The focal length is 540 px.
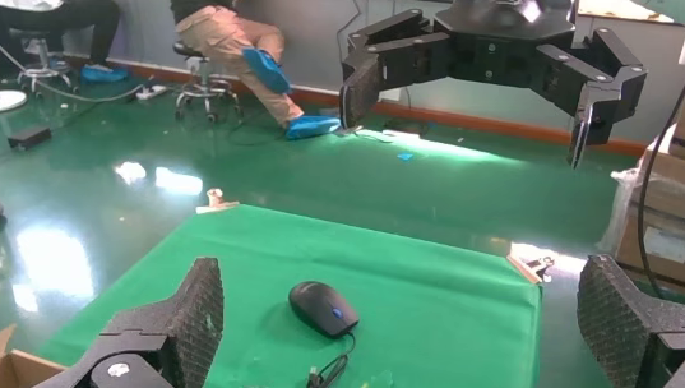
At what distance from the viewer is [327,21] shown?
3247mm

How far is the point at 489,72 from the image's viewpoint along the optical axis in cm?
30.9

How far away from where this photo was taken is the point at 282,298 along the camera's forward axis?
2.219 feet

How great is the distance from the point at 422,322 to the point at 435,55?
40.8 cm

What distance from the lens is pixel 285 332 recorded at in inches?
24.99

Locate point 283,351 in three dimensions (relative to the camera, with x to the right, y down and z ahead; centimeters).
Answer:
(-6.6, 18.1, 61.1)

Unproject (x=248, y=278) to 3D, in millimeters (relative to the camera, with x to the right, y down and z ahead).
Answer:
(-122, 112, 706)

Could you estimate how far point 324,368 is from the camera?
0.59 m

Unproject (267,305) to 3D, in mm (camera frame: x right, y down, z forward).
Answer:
(-92, 139, 667)

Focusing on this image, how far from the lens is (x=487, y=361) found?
1.938ft

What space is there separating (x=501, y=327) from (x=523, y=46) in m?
0.42

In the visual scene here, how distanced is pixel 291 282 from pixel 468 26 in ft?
1.52

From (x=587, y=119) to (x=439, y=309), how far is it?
0.44 meters

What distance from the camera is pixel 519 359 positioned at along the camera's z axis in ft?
1.96

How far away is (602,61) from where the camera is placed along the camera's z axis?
0.947ft

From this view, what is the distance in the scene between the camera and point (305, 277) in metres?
0.71

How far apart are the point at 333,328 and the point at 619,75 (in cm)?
44.7
